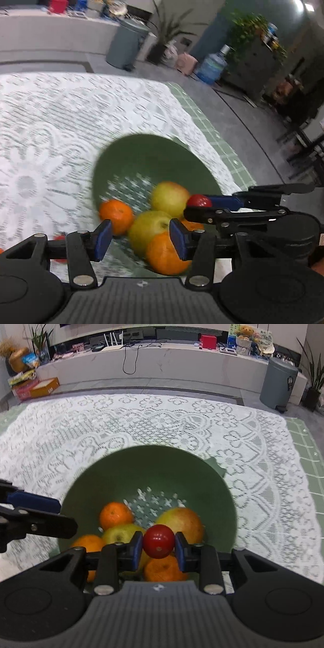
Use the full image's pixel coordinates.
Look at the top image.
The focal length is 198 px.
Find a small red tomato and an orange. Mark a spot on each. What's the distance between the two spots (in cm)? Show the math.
Small red tomato: pixel (199, 201), depth ≈ 21.9 cm
Orange: pixel (165, 255), depth ≈ 18.0 cm
Difference in the image plane ≈ 6.5 cm
Depth difference = 21.9 - 18.0 = 3.9 cm
Total distance = sqrt(difference in the image plane^2 + depth difference^2) = sqrt(6.5^2 + 3.9^2) = 7.6 cm
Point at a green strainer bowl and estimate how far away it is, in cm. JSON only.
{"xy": [141, 155], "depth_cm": 30.7}
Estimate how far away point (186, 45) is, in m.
2.019
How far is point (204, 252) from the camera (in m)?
0.081
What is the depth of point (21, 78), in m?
0.354
